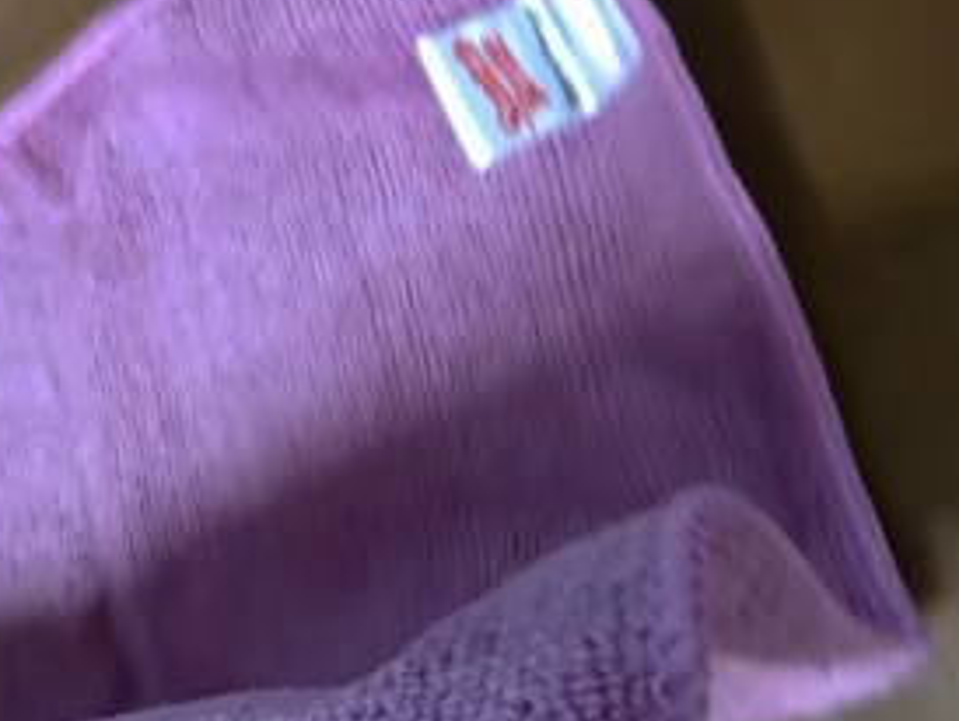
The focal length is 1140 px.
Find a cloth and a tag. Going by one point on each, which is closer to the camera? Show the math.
Cloth: pixel (246, 505), depth ≈ 20.8 cm
Tag: pixel (533, 61), depth ≈ 17.0 cm
Comparison: 17.0 < 20.8
Closer to the camera: tag
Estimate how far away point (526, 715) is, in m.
0.093
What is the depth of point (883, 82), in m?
0.149
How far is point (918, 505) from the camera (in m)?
0.149
